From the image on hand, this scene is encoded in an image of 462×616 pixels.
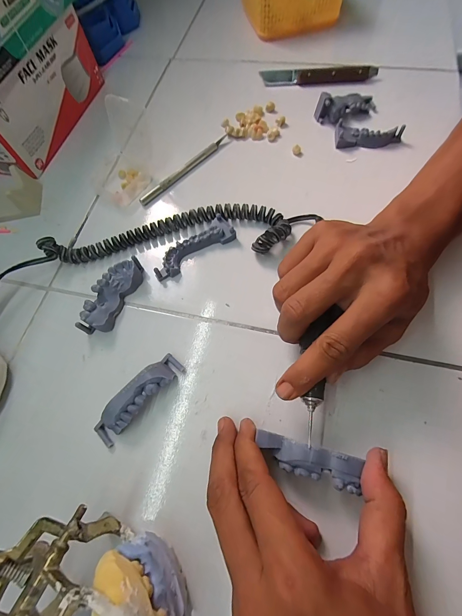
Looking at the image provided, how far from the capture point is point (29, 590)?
0.149m

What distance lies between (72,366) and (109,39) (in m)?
0.482

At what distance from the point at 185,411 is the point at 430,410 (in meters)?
0.192

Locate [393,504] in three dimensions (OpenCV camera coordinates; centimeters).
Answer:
(9.5, 11.4, 16.6)

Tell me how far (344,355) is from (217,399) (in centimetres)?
10.7

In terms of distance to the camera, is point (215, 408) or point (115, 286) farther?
point (115, 286)

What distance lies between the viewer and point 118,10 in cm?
43.4

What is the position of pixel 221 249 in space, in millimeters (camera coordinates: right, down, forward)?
(-9, -60, 291)

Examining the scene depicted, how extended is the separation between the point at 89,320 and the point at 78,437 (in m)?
0.095

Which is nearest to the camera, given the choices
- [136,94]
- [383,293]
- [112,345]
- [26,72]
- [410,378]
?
[383,293]

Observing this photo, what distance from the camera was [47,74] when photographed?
324 mm

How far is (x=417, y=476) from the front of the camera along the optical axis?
20.1 cm

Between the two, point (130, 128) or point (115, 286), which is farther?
point (130, 128)

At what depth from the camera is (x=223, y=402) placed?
0.232 metres

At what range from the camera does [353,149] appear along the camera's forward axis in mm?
329

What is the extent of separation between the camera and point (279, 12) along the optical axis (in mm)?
398

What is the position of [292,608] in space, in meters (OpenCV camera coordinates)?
(0.027, 0.132, 0.125)

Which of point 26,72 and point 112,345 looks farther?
point 26,72

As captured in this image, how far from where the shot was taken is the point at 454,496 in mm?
195

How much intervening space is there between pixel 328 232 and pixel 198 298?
0.128 metres

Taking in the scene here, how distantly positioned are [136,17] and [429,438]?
68.0 cm

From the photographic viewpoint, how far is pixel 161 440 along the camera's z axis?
0.225 metres

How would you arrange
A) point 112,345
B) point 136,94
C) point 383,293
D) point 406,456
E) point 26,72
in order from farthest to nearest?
point 136,94 → point 26,72 → point 112,345 → point 406,456 → point 383,293
